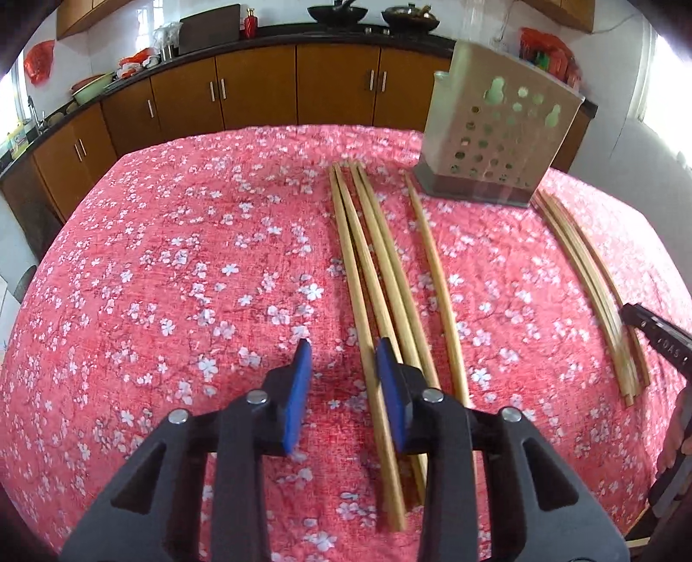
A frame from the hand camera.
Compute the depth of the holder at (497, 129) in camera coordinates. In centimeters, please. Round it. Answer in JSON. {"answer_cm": 16}
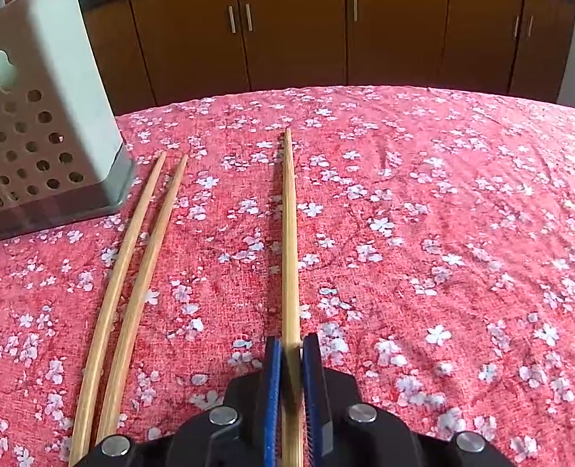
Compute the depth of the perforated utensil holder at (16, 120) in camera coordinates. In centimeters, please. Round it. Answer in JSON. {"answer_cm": 14}
